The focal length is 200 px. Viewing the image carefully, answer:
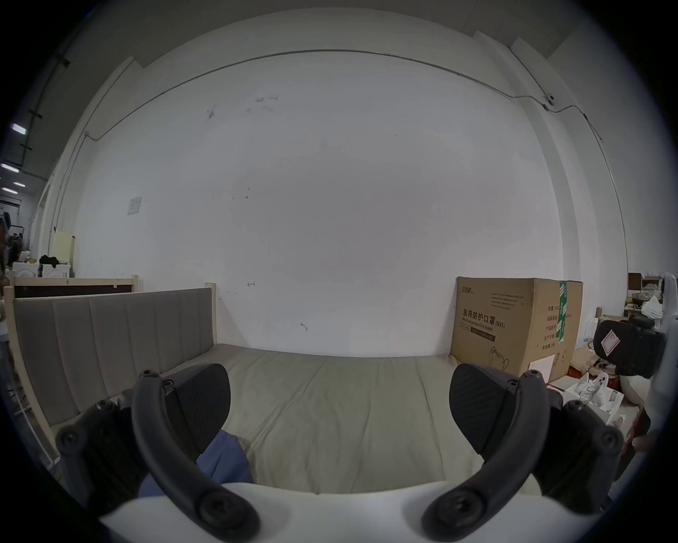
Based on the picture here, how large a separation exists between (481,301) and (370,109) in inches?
58.25

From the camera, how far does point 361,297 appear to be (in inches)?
44.52

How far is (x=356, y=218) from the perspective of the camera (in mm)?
1143

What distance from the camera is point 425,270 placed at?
113.9 centimetres

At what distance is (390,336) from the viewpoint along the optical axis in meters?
1.124

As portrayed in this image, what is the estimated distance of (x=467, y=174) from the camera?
3.756 feet

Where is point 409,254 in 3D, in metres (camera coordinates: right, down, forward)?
(0.416, -0.105, 1.141)

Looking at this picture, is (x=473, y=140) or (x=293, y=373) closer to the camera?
(x=293, y=373)

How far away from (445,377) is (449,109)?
6.372 feet

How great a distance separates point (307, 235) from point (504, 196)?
4.957 feet

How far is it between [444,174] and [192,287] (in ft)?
6.152

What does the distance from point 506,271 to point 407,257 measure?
2.650 feet

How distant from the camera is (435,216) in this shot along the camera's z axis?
3.759 ft

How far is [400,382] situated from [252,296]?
93.3cm

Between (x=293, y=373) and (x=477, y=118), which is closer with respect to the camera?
(x=293, y=373)

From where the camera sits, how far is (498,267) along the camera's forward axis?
3.713 feet

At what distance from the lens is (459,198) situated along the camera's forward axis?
45.09 inches

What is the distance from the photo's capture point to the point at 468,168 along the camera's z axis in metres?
1.144

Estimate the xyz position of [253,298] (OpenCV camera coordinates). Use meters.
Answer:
(-0.516, 0.158, 1.125)

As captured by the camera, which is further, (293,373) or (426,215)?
(426,215)

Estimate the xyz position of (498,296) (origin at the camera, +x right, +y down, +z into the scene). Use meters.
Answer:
(0.739, 0.113, 0.744)
